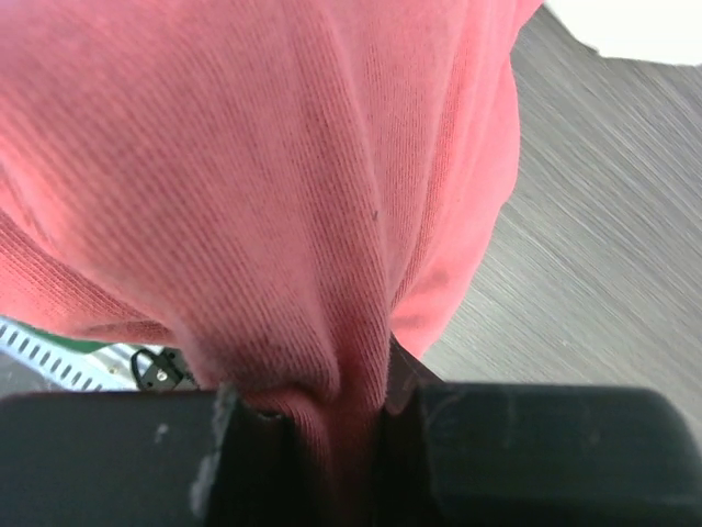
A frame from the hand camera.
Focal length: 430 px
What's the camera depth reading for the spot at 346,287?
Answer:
approximately 3.2 inches
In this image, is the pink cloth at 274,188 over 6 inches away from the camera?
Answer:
no
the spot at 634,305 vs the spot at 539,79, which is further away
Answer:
the spot at 634,305
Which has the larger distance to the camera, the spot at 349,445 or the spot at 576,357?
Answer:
the spot at 576,357
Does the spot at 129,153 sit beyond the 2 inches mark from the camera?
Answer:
yes
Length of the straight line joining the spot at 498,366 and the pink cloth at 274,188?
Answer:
approximately 15.0 inches
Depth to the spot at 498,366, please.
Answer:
approximately 16.0 inches
